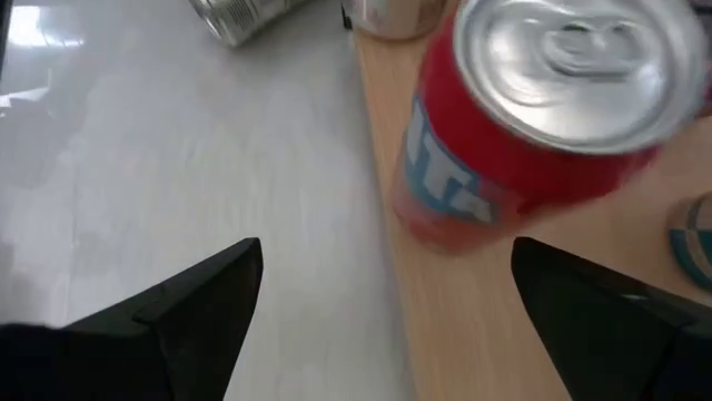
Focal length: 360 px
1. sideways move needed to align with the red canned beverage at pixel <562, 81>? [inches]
Right: 1.4 in.
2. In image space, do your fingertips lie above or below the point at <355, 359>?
Above.
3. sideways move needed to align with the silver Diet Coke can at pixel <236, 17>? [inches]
Left: 3.5 in.
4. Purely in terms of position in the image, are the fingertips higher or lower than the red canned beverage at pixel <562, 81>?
Lower.
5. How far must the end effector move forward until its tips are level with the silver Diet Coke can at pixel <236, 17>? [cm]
Approx. 17.2 cm.
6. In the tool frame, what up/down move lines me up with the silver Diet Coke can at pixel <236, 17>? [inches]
Up: 3.4 in.
